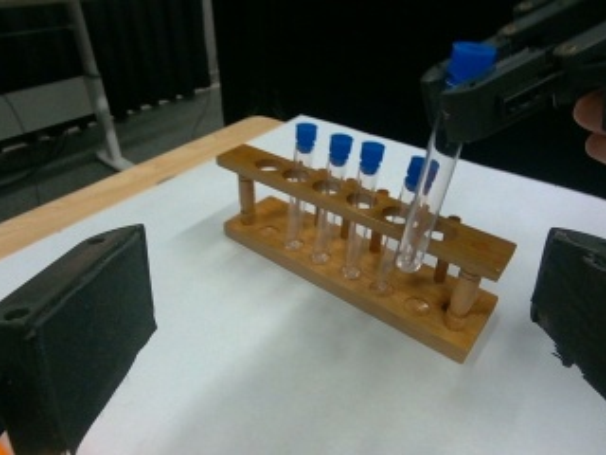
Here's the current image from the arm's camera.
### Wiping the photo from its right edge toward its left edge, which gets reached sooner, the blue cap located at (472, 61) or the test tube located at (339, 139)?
The blue cap.

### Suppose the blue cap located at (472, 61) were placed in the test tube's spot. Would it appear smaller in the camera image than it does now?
Yes.

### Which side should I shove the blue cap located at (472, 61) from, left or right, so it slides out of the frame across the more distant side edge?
Right.

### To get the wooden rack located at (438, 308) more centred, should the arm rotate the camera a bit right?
Yes.

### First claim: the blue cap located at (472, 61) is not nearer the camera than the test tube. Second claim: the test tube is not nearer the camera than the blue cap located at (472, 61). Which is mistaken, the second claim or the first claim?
The first claim.

